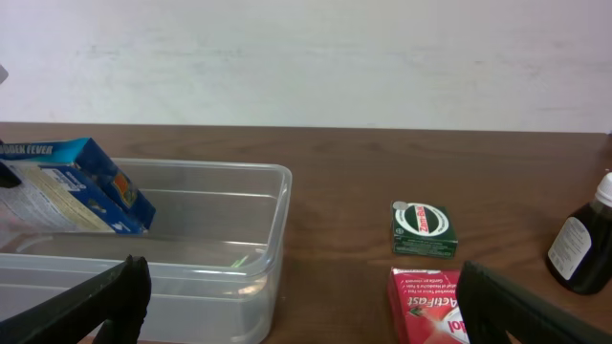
**Question:** Which sideways direction, as seen in the image, moves the gripper toward the white cap at (604, 189)?
**Answer:** right

**Question:** Which way must the red box at (427, 319) move to reach the container at (211, 245), left or right?
**Answer:** left

**Question:** Which way, up or down in the image, would the red box at (427, 319) have to slide to end up at the small dark bottle at (579, 258)?
**Answer:** up

**Question:** Hey, the gripper's getting a bit close to the small dark bottle at (579, 258) — which way should it scoot sideways to line up?
**Answer:** right

**Question:** Does the red box at (427, 319) have to move farther from or closer to the camera to get to the container at (211, 245)?
**Answer:** farther

